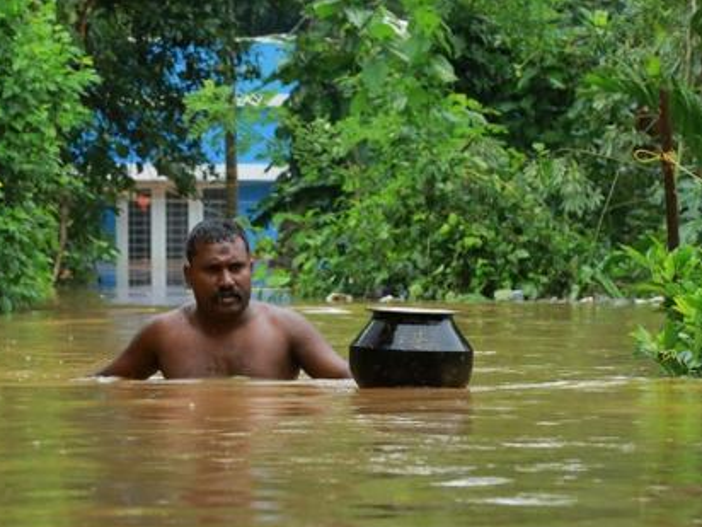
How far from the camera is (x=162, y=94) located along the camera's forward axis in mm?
33561

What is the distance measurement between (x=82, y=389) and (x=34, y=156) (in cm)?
1087

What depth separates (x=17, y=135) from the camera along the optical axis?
68.2ft

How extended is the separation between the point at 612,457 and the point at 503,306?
49.5 feet

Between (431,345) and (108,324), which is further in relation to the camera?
(108,324)

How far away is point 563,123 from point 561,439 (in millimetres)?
20827

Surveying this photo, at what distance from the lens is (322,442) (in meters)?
7.29

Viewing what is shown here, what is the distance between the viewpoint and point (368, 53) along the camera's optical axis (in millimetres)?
25261

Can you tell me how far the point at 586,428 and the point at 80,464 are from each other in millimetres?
2099

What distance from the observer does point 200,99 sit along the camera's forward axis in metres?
28.0

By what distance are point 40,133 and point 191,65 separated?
13.3 metres

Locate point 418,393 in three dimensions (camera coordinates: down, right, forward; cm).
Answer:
(53, 27, 973)

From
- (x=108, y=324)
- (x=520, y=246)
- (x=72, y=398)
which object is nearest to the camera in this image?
(x=72, y=398)

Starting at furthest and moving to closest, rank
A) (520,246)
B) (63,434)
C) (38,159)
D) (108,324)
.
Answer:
(520,246) → (38,159) → (108,324) → (63,434)

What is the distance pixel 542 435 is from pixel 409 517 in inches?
93.4

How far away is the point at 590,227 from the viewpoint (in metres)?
25.9

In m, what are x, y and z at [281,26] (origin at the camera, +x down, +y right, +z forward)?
(-5.21, -1.52, 52.34)

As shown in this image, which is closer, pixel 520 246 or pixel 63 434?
pixel 63 434

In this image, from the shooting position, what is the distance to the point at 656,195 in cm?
2577

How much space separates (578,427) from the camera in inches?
320

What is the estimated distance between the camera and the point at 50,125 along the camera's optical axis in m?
20.7

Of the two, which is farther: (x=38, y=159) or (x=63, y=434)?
(x=38, y=159)

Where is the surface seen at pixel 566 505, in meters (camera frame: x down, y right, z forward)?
(0.57, 0.51, 5.68)
